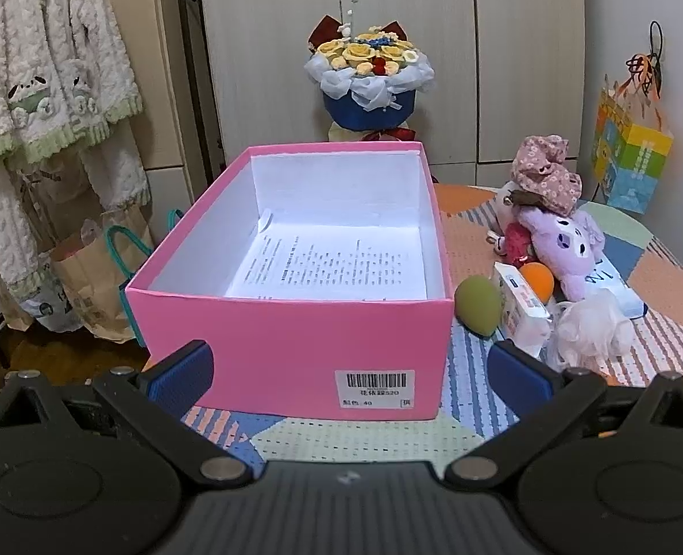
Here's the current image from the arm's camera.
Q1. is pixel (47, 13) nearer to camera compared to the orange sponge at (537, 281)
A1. No.

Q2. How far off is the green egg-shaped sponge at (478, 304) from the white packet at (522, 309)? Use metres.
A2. It's about 0.042m.

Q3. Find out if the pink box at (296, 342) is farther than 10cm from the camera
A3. Yes.

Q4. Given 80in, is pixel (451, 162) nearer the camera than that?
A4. Yes.

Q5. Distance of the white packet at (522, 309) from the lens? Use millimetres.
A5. 320mm or so.

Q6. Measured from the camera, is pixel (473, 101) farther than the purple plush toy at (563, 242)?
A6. Yes.

